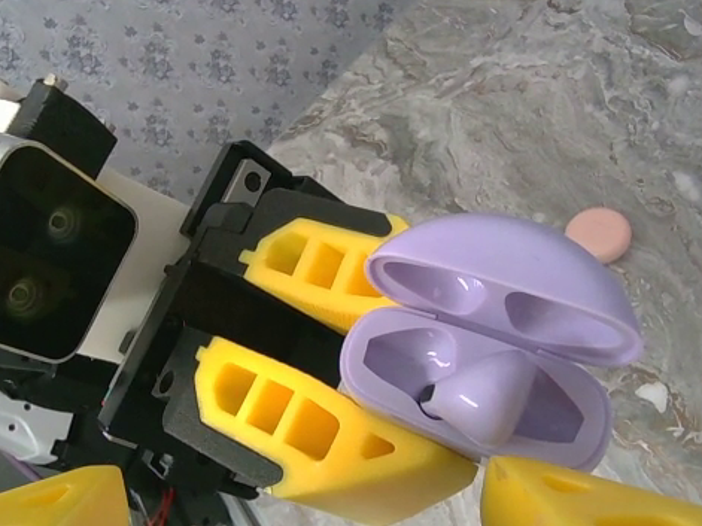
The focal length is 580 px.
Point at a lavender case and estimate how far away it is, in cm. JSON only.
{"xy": [508, 304], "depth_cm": 9.9}
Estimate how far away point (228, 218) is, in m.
0.155
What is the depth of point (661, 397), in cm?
40.6
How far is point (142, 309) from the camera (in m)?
0.174
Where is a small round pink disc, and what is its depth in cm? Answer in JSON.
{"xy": [601, 230], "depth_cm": 46.7}
